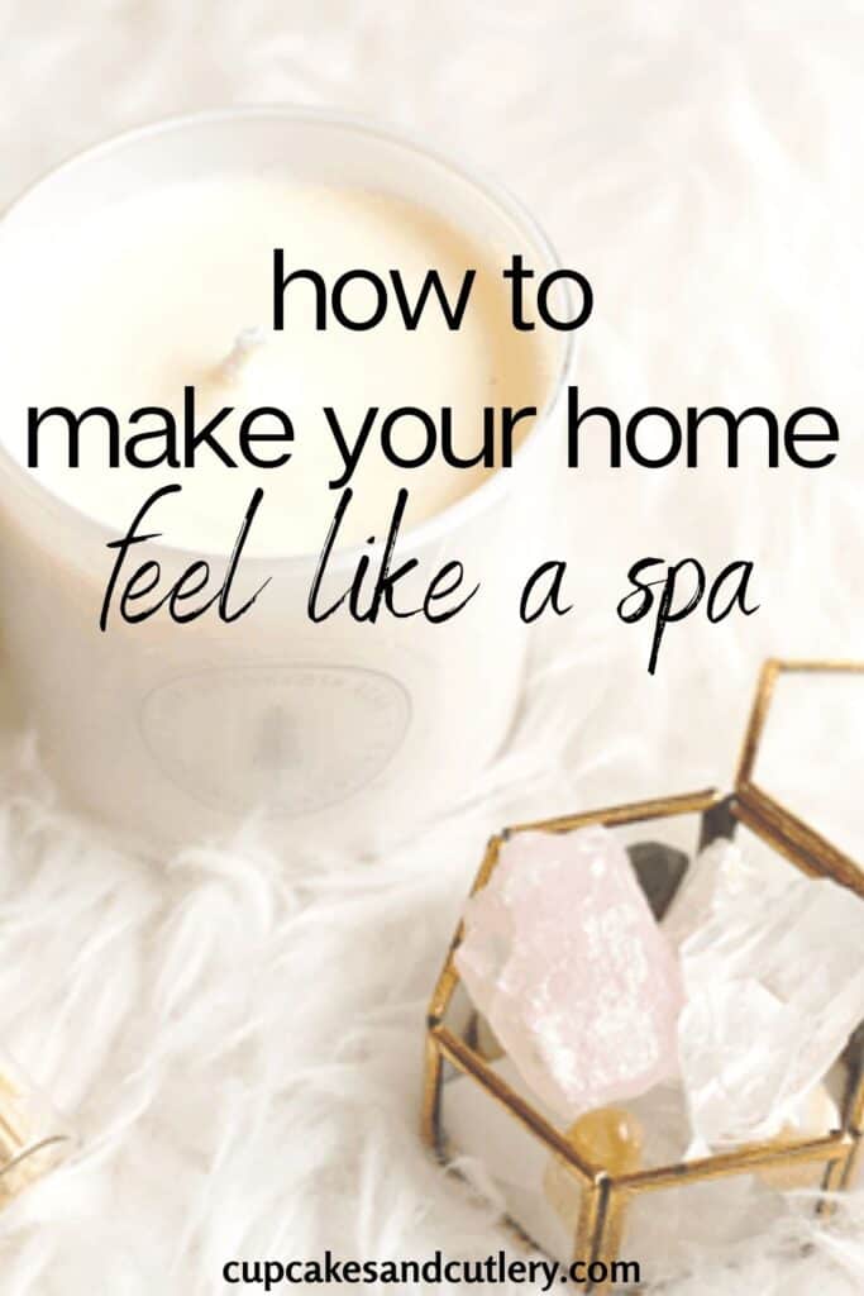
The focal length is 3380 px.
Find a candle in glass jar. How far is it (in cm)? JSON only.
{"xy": [225, 347], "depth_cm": 48.2}
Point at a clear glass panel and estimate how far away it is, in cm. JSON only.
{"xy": [510, 1166], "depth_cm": 49.0}
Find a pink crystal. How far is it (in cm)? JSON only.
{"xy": [573, 970], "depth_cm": 47.3}
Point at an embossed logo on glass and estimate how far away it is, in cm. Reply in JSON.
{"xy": [276, 734], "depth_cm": 48.6}
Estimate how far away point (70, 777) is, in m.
0.519
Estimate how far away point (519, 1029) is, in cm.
47.0
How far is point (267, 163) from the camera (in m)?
0.502
